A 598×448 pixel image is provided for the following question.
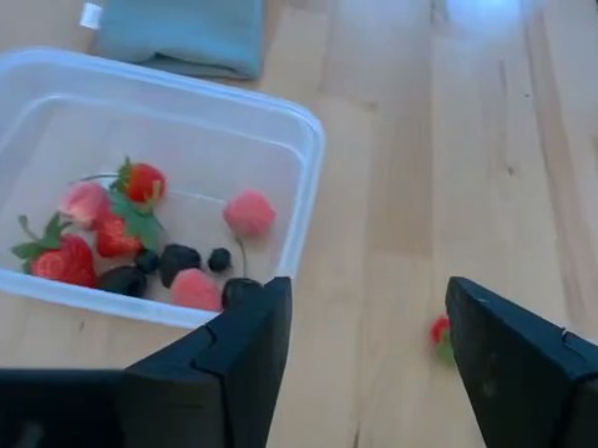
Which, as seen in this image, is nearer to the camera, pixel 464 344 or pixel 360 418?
pixel 464 344

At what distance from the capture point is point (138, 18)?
0.33 m

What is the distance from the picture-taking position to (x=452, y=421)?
226mm

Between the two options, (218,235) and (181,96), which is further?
(218,235)

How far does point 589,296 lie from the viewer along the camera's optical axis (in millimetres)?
264

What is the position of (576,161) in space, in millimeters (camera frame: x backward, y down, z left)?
(-318, -52, -231)

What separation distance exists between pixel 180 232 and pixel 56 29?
221 millimetres

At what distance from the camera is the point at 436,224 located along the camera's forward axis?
0.930ft

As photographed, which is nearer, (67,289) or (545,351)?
(545,351)

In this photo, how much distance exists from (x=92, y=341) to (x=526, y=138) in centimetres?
34.9

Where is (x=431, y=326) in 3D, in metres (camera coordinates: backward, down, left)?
(-0.250, 0.065, -0.084)

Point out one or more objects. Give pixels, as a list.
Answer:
- loose strawberry (441, 330)

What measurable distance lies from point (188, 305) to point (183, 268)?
0.074ft

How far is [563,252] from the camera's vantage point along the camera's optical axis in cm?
27.9

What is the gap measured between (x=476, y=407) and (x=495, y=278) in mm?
208

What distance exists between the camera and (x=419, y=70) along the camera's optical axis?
0.35m

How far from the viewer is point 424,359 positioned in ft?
0.79

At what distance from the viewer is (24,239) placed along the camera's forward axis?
0.865 ft
